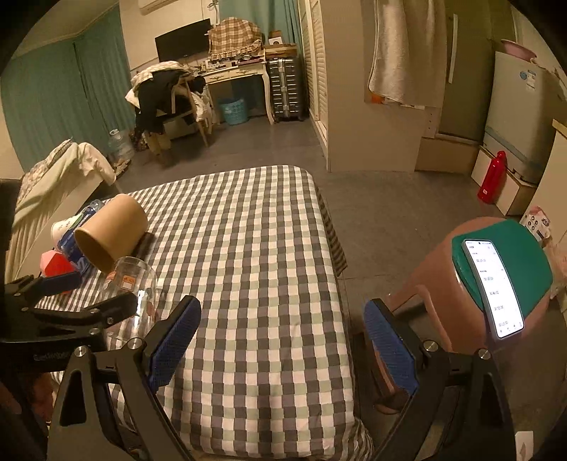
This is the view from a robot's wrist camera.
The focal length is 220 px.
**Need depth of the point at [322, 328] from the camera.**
It's roughly 6.8 inches from the lens.

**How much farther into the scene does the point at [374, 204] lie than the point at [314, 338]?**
Depth difference is 35.5 inches.

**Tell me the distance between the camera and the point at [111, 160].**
I'd estimate 77.4 inches.

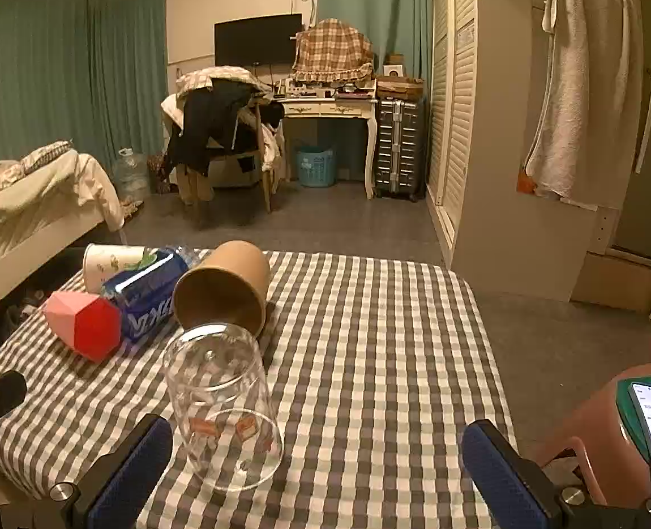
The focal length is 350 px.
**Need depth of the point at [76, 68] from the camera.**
It's roughly 96.0 inches from the lens.

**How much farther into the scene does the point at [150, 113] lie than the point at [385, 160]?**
Depth difference is 22.9 inches.

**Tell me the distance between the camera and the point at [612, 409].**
I'd estimate 11.5 inches.

